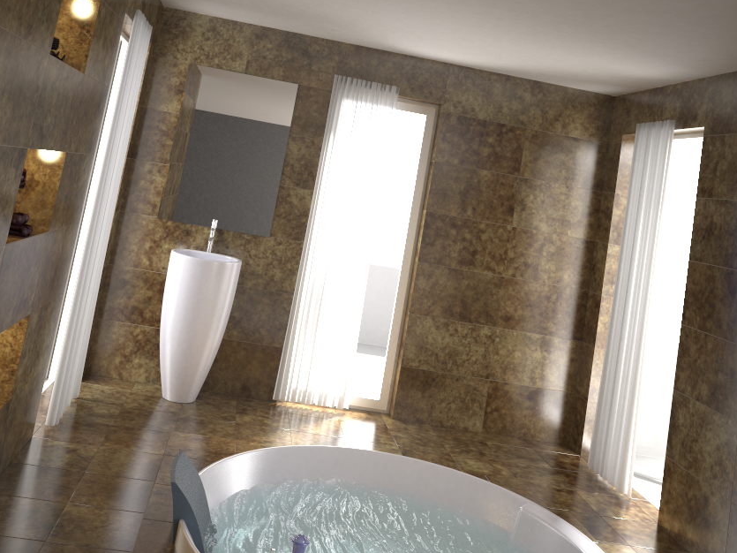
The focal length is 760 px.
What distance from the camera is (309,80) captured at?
5.21 m

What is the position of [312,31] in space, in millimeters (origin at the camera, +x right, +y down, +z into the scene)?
(-379, -1644, 4996)

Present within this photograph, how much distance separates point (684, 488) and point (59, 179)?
3519 mm

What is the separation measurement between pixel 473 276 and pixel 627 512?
5.51ft

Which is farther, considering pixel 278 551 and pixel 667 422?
pixel 667 422

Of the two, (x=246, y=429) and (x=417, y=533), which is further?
(x=246, y=429)

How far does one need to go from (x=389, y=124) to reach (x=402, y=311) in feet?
4.33

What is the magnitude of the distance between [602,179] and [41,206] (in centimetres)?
389

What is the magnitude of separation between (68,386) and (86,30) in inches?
80.5

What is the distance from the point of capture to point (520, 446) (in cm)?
556

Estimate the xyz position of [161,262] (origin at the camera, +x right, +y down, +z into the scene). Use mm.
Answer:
(-1395, -93, 5230)

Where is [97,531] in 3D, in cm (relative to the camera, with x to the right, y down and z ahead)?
(-107, 97, 331)

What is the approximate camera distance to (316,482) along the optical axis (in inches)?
158

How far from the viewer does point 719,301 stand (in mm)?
4175

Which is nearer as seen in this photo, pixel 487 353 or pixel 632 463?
pixel 632 463

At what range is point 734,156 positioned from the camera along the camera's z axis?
411 centimetres

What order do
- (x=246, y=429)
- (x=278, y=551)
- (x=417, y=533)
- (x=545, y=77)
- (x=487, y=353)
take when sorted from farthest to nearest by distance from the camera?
(x=487, y=353) > (x=545, y=77) > (x=246, y=429) > (x=417, y=533) > (x=278, y=551)

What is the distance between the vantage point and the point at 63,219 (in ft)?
11.9

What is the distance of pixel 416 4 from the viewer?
12.5 ft

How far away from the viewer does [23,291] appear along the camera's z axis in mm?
3218

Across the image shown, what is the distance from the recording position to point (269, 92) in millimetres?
5168

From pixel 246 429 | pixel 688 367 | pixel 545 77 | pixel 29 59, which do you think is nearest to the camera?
pixel 29 59

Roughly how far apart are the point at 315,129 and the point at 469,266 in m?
1.45
